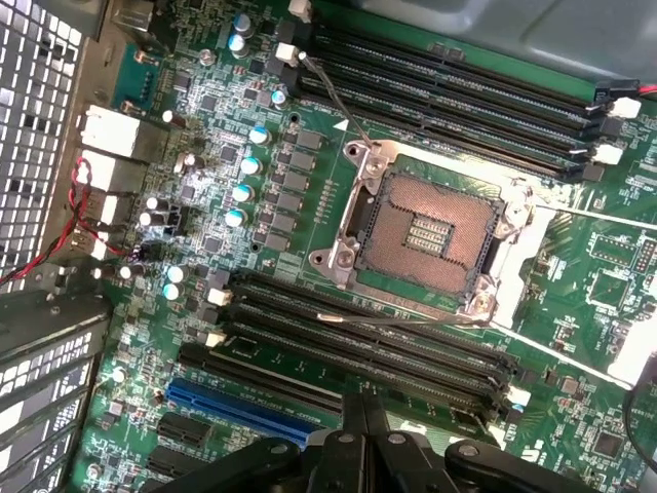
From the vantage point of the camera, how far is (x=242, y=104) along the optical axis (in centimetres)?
19.9

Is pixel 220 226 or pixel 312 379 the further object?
pixel 220 226

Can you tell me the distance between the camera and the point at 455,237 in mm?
197

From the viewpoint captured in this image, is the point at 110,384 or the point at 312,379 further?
the point at 110,384

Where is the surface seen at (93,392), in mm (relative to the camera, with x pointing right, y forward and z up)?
(-128, 219, -78)

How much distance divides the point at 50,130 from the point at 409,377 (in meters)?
0.20

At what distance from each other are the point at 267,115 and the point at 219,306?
0.10 meters

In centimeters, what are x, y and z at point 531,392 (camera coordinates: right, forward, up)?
(10.3, 20.3, -7.2)

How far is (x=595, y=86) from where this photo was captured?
0.18 metres

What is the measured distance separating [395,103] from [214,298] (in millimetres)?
126

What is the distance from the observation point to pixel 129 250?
20.9cm

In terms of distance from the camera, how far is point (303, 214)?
0.663 feet

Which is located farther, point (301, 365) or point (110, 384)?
point (110, 384)

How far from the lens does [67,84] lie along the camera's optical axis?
163 mm

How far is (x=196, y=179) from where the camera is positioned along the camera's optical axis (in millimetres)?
204

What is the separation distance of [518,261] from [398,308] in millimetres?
61

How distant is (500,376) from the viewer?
0.20m

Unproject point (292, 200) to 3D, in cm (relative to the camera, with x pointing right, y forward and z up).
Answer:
(-1.7, 19.6, 2.4)

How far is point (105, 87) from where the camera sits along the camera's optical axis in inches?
7.17

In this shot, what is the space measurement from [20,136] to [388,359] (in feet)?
0.60

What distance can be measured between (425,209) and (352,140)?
1.93 inches
